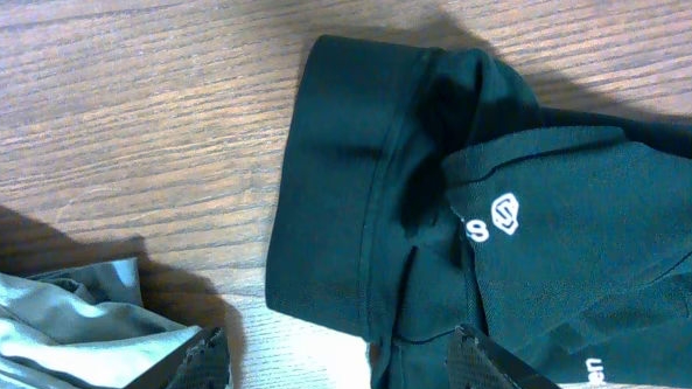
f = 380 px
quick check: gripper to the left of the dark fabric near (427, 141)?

yep

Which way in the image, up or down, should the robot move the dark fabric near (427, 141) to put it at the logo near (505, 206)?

down

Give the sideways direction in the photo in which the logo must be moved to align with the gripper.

left

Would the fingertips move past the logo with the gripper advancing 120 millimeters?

yep

